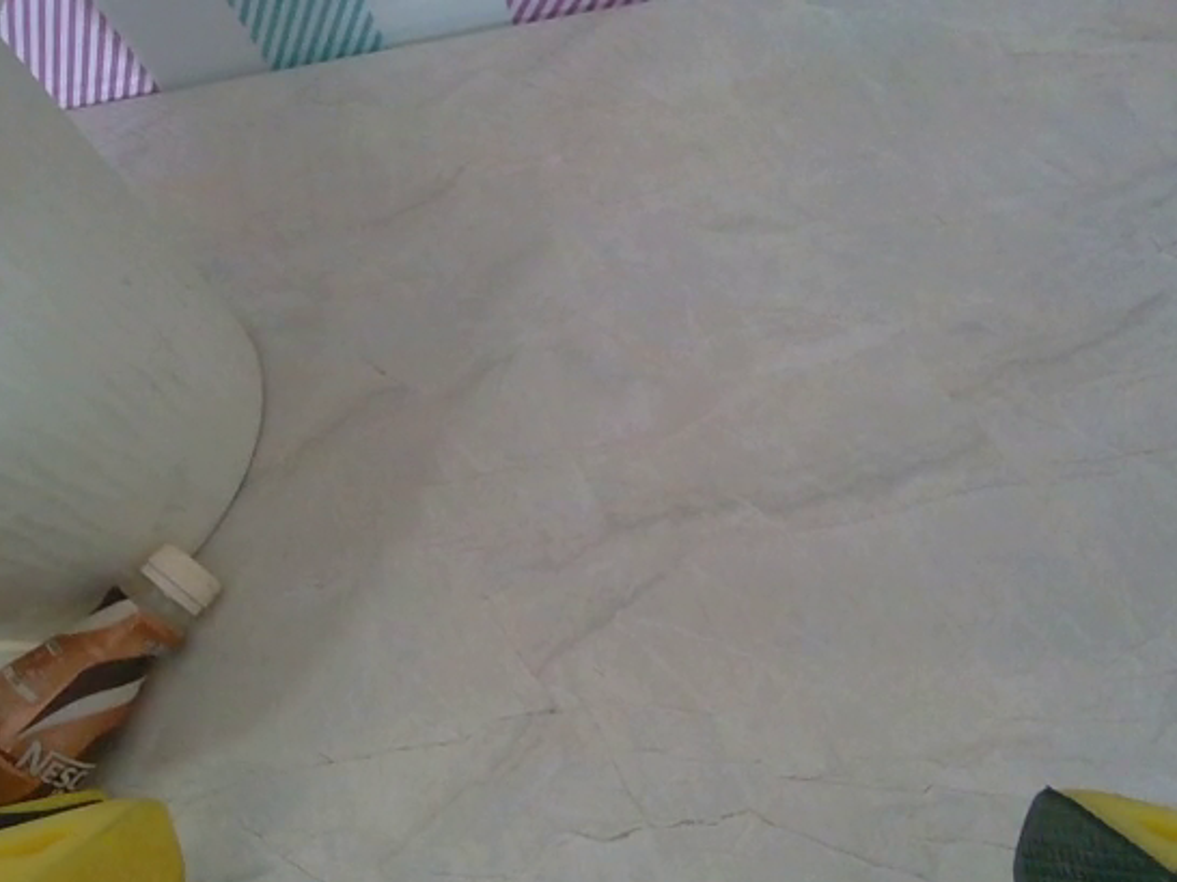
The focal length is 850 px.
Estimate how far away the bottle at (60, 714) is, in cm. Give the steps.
Actual span ≈ 5.0 cm
Endpoints: (17, 658), (90, 754)
Apparent span = √((90 − 17)² + (754 − 658)²) = 121 px
Depth = focal length × actual span / apparent span = 850 × 5.0 / 121 = 35.1 cm
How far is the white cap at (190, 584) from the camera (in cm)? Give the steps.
Actual span ≈ 3.2 cm
Endpoints: (153, 554), (211, 602)
Apparent span = √((211 − 153)² + (602 − 554)²) = 75 px
Depth = focal length × actual span / apparent span = 850 × 3.2 / 75 = 36.3 cm
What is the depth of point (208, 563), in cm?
40.0
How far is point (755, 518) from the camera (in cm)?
34.4
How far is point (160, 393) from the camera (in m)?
0.359
